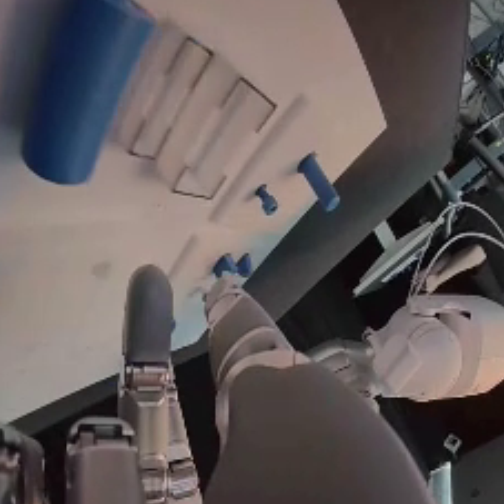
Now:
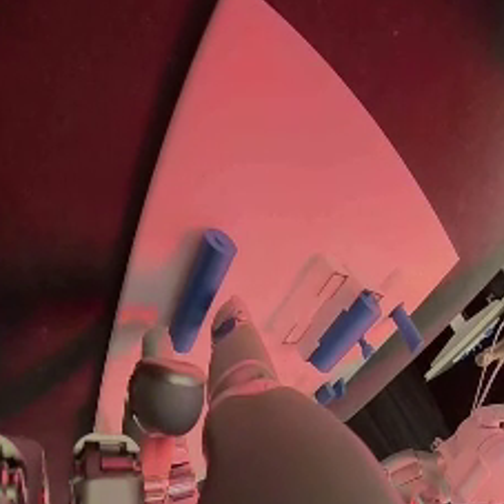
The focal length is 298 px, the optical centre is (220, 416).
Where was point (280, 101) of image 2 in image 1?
out of view
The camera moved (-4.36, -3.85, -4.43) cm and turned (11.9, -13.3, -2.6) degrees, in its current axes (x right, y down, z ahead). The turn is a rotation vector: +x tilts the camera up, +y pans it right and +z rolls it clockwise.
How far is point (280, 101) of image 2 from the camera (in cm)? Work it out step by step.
Same point in image 1: out of view, so can't triangulate
Depth by eye: about 8.1 cm
